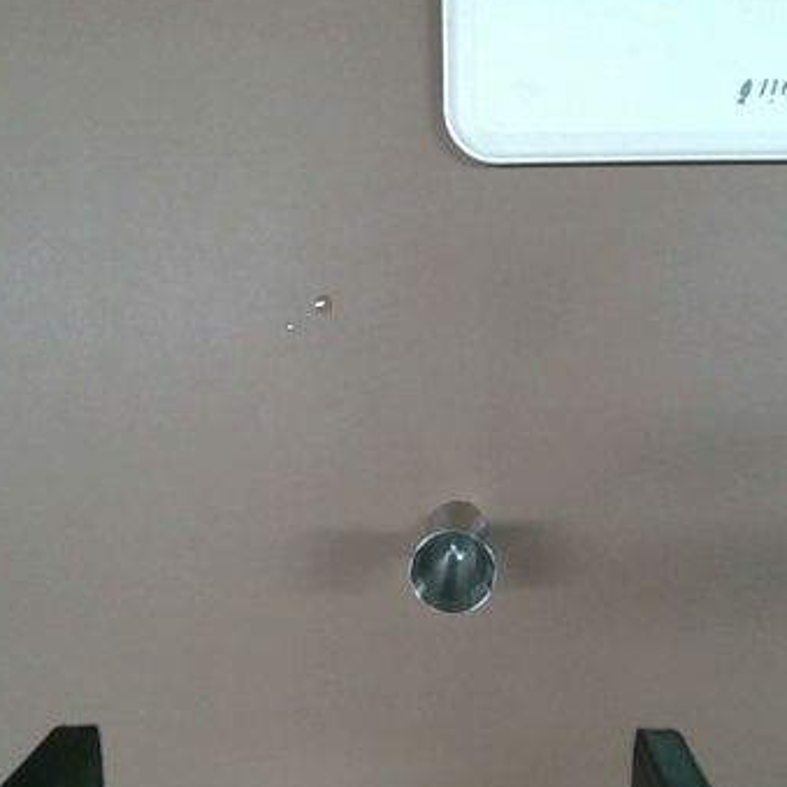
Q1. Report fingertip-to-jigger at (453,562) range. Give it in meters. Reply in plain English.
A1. Something like 0.336 metres.

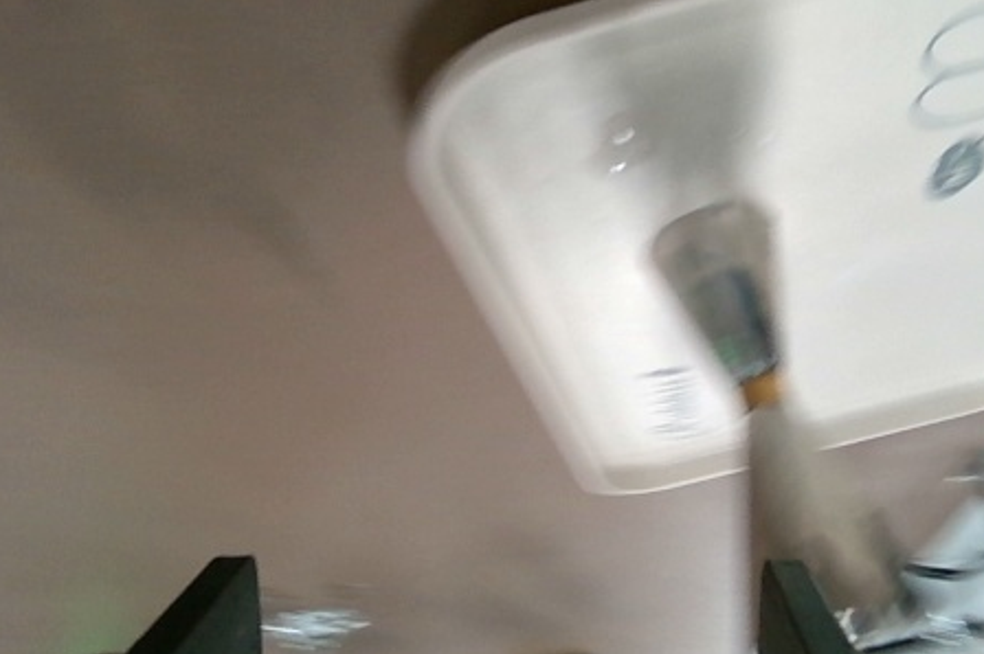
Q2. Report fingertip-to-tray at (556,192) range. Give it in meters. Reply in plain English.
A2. Something like 0.104 metres.

